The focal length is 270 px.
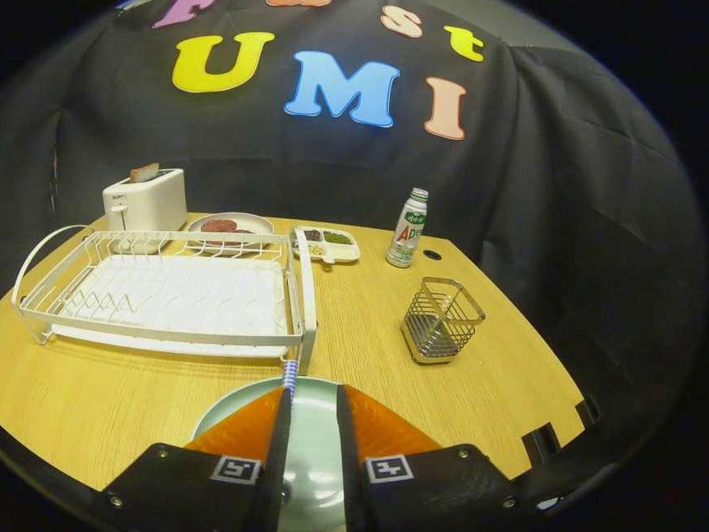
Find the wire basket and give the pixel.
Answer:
(443, 319)

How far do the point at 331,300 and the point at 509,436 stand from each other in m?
0.377

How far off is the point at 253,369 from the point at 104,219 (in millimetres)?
694

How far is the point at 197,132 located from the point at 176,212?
1.116ft

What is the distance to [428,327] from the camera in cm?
35.3

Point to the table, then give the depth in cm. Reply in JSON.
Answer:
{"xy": [431, 254], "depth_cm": 74.5}

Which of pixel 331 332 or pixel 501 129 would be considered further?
pixel 501 129

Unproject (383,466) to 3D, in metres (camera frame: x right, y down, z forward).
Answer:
(0.012, 0.070, 0.060)

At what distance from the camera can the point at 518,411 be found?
28.0cm

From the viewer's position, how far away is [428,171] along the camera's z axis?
880 millimetres

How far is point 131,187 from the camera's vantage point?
35.2cm

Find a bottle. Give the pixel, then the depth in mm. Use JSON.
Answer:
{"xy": [407, 228], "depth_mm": 574}

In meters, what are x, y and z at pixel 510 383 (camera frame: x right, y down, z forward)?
(0.257, 0.204, 0.335)

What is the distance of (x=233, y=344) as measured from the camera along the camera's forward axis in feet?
0.775

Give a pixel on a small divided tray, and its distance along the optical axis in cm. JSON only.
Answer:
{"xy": [327, 242], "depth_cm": 61.6}

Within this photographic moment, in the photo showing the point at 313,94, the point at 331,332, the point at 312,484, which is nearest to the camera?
the point at 312,484

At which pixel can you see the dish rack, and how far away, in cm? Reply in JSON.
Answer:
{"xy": [173, 295], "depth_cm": 34.5}

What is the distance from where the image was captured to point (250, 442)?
74 mm

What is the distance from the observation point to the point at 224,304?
36.1 cm

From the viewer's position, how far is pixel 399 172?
0.861 m

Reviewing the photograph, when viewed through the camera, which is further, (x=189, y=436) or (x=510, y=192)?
(x=510, y=192)

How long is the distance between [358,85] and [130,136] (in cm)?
74.0

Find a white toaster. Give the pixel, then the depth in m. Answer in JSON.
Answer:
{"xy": [146, 199], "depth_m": 0.370}
